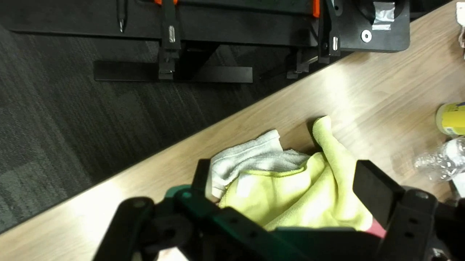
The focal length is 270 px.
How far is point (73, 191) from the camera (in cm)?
100.9
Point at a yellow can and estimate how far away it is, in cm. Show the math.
Position in the image: (452, 119)
Opposite edges: (449, 103), (449, 136)
Size in the image = 136 − 103 = 33 px
Physical size ≈ 6.8 cm
Depth = focal length × physical size / size in the image = 270 × 6.8 / 33 = 55.6 cm
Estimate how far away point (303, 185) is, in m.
0.387
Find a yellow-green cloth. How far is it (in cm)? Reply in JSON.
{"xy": [308, 195], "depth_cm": 37.7}
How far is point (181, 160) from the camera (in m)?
0.407
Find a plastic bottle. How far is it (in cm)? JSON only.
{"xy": [441, 159], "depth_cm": 54.7}
